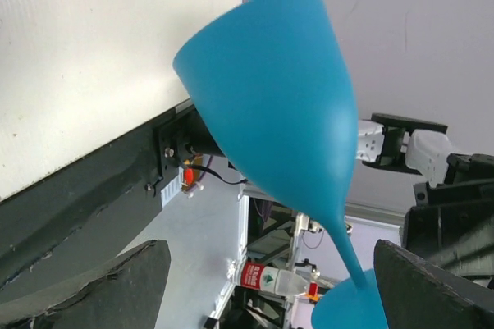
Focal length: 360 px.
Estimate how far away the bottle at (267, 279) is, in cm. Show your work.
Real size: about 17.8 cm
Endpoints: (237, 272), (306, 288)
Apparent size = sqrt((306 - 237)^2 + (288 - 272)^2) = 71 px
Depth = focal length * real size / apparent size = 360 * 17.8 / 71 = 90.3 cm
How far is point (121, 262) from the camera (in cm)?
11.0
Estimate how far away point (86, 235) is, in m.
0.352
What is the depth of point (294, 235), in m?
2.131
